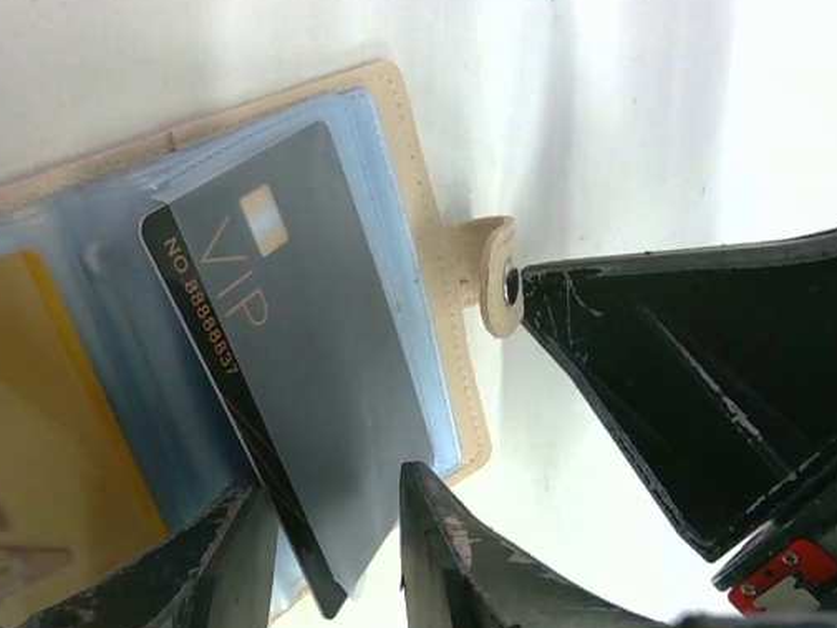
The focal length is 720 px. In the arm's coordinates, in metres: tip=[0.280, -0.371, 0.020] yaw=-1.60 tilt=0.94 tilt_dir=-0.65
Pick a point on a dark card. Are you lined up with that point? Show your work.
Dark card: at (309, 343)
Spot straight below the gripper: (330, 476)
Error right in the image ≈ -0.005 m
Error up in the image ≈ 0.028 m
Image right, in the arm's axes = (cos(yaw), sin(yaw)) = (cos(-1.60), sin(-1.60)) = (-0.029, -1.000)
Image up, in the arm's axes = (-sin(yaw), cos(yaw)) = (1.000, -0.029)
Move = error right × image right + error up × image up = -0.005 × (-0.029, -1.000) + 0.028 × (1.000, -0.029) = (0.028, 0.004) m
Target = tip + move = (0.280, -0.371) + (0.028, 0.004) = (0.308, -0.367) m
Length of the move = √(0.028² + 0.004²) = 0.028 m
Lined up (within 0.02 m)? 0.028 ≥ 0.02, so no
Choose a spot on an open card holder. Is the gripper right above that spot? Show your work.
Open card holder: at (423, 188)
Spot straight below the gripper: (330, 476)
Error right in the image ≈ 0.036 m
Error up in the image ≈ 0.061 m
Image right, in the arm's axes = (cos(yaw), sin(yaw)) = (cos(-1.60), sin(-1.60)) = (-0.029, -1.000)
Image up, in the arm's axes = (-sin(yaw), cos(yaw)) = (1.000, -0.029)
Move = error right × image right + error up × image up = 0.036 × (-0.029, -1.000) + 0.061 × (1.000, -0.029) = (0.060, -0.038) m
Target = tip + move = (0.280, -0.371) + (0.060, -0.038) = (0.340, -0.409) m
Length of the move = √(0.060² + (-0.038)²) = 0.071 m
Lined up (within 0.02 m)? 0.071 ≥ 0.02, so no
